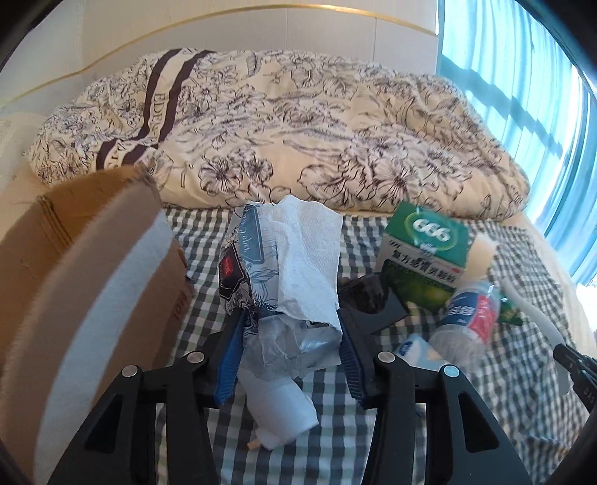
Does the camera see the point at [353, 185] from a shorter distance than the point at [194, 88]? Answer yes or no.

yes

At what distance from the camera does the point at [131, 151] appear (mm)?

338 millimetres

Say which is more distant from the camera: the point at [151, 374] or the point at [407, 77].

the point at [407, 77]

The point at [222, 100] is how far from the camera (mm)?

478 millimetres

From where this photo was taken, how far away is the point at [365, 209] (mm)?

341 millimetres

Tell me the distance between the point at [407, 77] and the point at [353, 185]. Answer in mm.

477 millimetres

